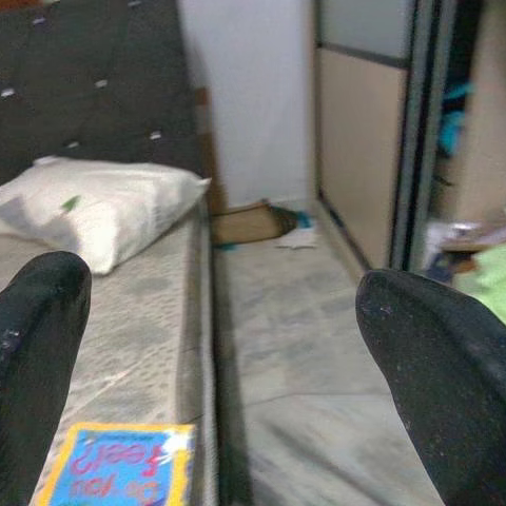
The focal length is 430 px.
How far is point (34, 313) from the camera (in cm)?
7.3
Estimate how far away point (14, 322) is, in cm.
7.0
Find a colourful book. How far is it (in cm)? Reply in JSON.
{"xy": [122, 464], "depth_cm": 49.1}
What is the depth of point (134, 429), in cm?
53.6
